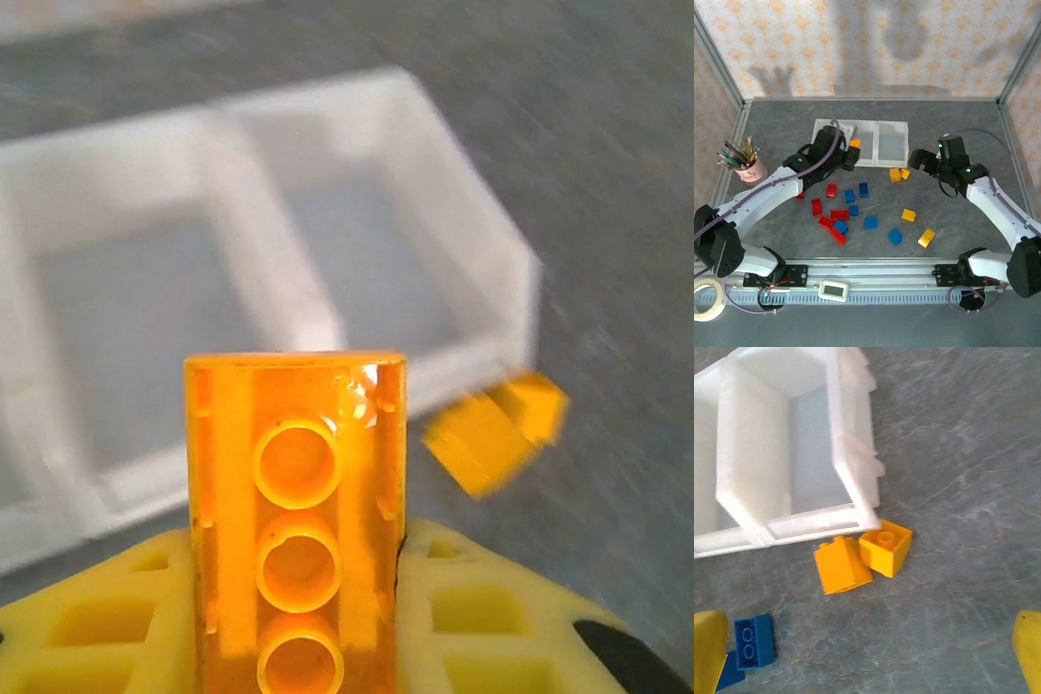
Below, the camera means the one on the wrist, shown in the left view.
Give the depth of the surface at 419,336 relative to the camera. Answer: approx. 349mm
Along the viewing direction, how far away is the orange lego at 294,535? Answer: approx. 73mm
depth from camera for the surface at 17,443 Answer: approx. 215mm
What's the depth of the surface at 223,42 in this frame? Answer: approx. 431mm
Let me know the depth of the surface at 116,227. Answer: approx. 328mm
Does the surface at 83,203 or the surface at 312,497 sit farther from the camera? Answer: the surface at 83,203
